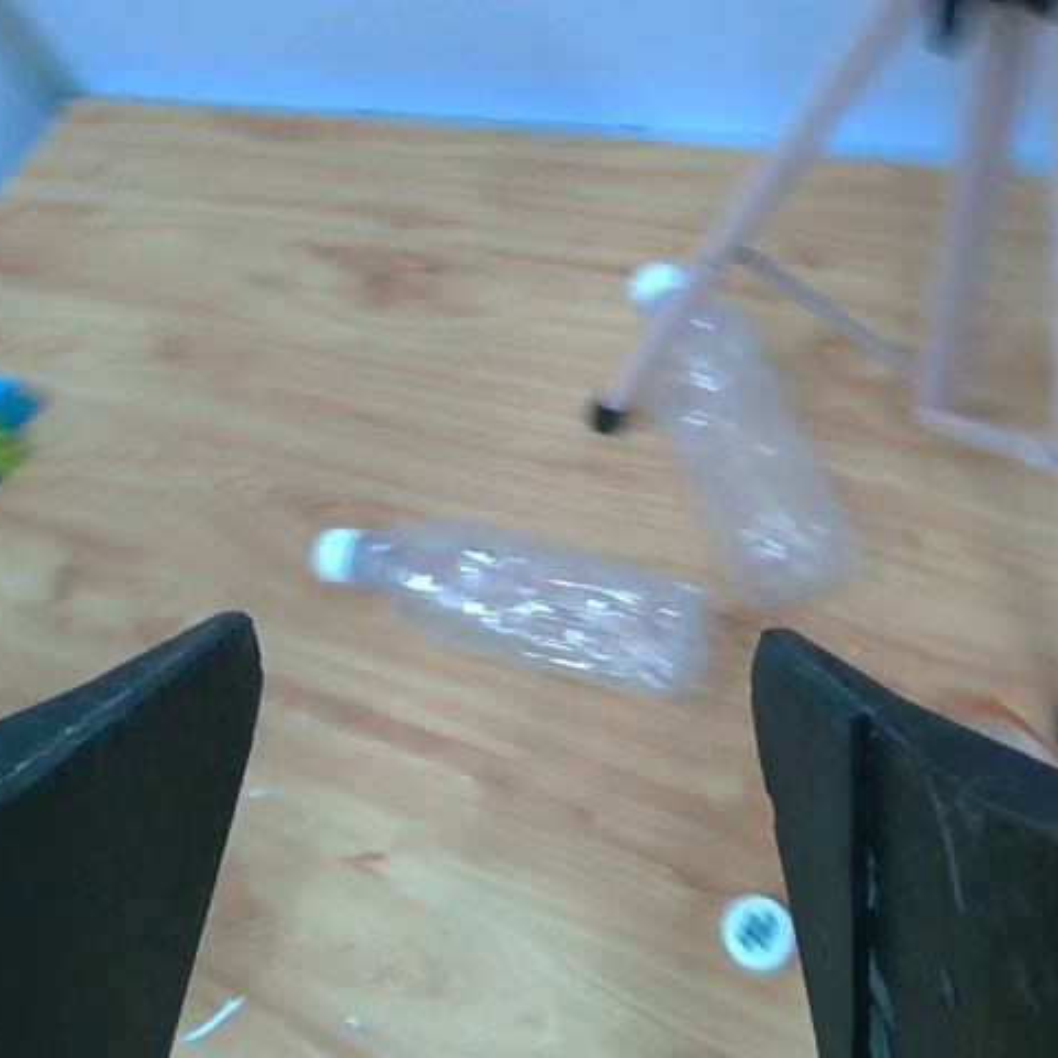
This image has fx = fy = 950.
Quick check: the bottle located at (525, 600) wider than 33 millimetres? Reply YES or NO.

YES

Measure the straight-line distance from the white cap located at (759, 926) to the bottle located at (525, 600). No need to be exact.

Roughly 173 millimetres.

